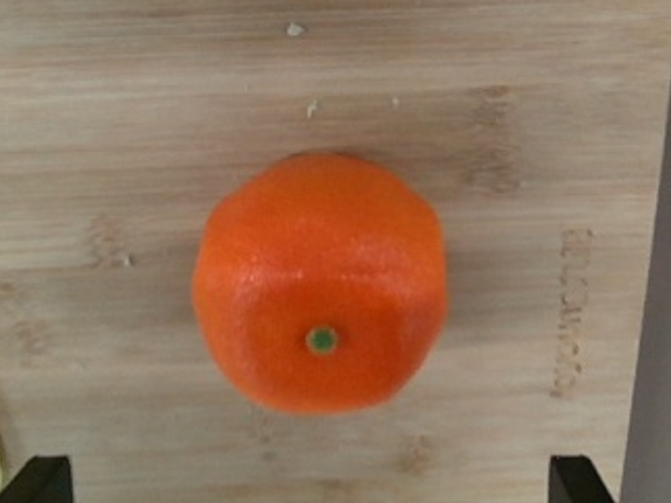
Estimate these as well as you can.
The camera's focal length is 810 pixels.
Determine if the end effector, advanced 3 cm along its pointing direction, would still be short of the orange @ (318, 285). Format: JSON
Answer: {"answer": true}
